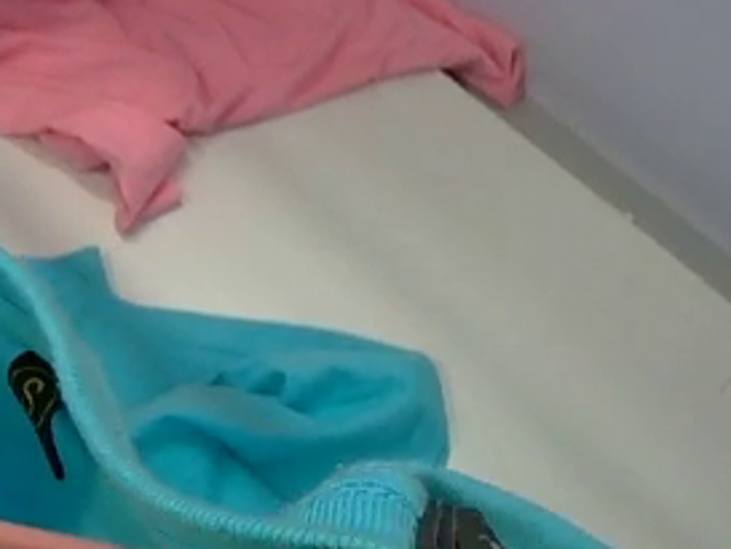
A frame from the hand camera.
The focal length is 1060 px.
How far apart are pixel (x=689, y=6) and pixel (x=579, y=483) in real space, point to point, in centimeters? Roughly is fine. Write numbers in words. twenty-five centimetres
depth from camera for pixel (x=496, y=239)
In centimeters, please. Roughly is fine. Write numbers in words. sixty-one centimetres
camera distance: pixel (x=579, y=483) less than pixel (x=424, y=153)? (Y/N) Y
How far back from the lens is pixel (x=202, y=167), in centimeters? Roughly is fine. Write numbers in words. sixty-two centimetres
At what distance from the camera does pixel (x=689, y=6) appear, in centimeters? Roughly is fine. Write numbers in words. fifty-five centimetres
